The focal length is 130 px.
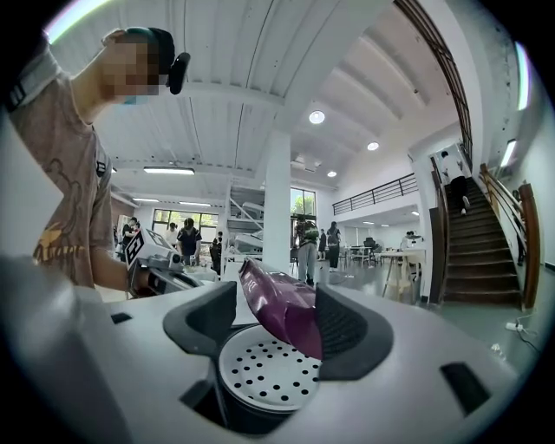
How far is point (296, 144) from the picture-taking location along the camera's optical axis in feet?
20.052

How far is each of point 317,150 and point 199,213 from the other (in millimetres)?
7236

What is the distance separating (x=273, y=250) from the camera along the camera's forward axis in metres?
1.365

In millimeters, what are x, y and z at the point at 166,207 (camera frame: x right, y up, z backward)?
(-5645, 636, -5562)

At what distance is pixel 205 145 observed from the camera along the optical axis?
212.0 cm

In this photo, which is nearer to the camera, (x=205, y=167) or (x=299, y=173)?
(x=205, y=167)

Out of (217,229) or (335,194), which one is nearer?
(217,229)

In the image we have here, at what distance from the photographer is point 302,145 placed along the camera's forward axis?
615.2 cm

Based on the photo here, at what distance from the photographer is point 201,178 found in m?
3.387

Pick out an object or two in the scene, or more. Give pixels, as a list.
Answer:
- lid (281,307)
- white perforated inner plate (264,368)

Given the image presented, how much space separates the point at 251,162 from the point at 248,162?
0.263 feet

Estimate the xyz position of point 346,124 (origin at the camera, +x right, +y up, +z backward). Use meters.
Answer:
(3.171, 4.372, -4.794)

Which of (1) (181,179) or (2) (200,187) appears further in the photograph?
(2) (200,187)

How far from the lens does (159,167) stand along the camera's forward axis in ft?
6.711

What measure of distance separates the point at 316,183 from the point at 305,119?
403.9 cm

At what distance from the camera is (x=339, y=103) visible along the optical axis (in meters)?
3.880

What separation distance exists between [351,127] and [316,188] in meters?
4.009

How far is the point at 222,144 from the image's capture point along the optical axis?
2152 mm
